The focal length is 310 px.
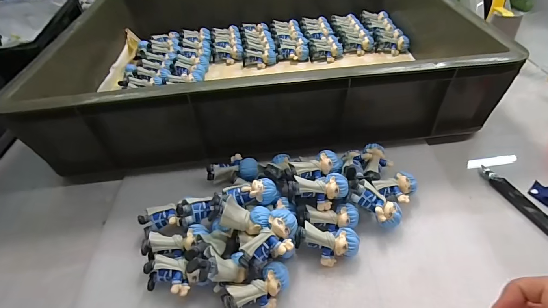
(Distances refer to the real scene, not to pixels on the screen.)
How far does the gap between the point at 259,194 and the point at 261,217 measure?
28 millimetres

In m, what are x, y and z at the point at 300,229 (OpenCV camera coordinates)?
(0.027, 0.074, 0.311)

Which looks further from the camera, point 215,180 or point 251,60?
point 251,60

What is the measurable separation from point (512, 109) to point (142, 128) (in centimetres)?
52.8

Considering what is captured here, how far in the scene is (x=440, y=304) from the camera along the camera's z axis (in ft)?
0.922

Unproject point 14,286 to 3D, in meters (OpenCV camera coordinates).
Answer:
(-0.261, 0.132, 0.333)

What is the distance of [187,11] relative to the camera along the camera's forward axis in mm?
667

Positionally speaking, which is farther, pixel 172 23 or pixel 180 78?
pixel 172 23

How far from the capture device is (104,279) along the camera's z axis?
326 mm

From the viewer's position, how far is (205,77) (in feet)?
1.845

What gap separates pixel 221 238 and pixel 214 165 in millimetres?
101

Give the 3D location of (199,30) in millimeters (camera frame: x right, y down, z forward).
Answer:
(-159, -268, 663)

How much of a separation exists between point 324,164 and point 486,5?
462 millimetres

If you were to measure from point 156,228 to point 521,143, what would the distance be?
0.469 metres

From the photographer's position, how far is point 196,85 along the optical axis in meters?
0.333

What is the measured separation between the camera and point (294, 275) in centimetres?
30.9

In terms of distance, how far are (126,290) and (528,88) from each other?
62.1 centimetres

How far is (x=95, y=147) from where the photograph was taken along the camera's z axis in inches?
14.94

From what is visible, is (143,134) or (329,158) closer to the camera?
(329,158)

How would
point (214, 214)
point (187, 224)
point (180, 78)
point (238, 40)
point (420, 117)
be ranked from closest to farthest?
point (214, 214) < point (187, 224) < point (420, 117) < point (180, 78) < point (238, 40)

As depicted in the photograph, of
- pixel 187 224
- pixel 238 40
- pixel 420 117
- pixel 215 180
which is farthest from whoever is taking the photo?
pixel 238 40

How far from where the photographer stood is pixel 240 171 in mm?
383

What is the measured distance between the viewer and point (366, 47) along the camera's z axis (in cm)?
58.1
